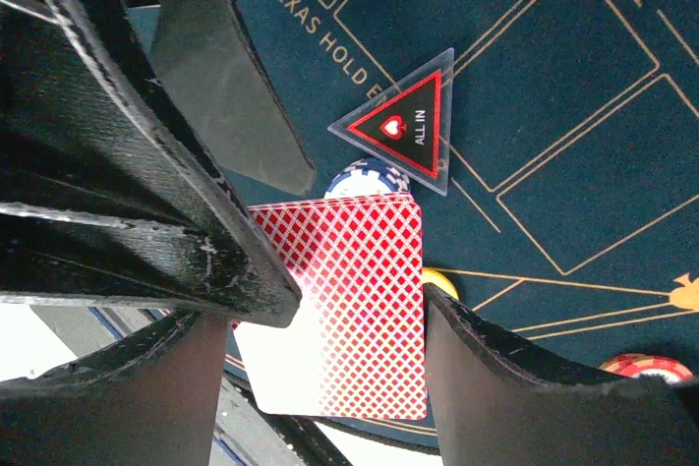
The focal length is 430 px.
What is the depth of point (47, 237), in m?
0.10
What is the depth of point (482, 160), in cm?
22.0
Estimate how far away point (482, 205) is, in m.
0.23
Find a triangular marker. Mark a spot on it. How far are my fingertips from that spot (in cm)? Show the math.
Where the fingertips would meet: at (323, 287), depth ≈ 14.9 cm
Triangular marker: at (396, 127), depth ≈ 21.5 cm
Forward = object depth - fingertip depth = 21.5 - 14.9 = 6.6 cm
Right of the fingertips ≈ 3.7 cm
Down from the fingertips ≈ -7.3 cm
Straight-line distance = sqrt(forward^2 + right^2 + down^2) = sqrt(6.6^2 + 3.7^2 + (-7.3)^2) = 10.5 cm
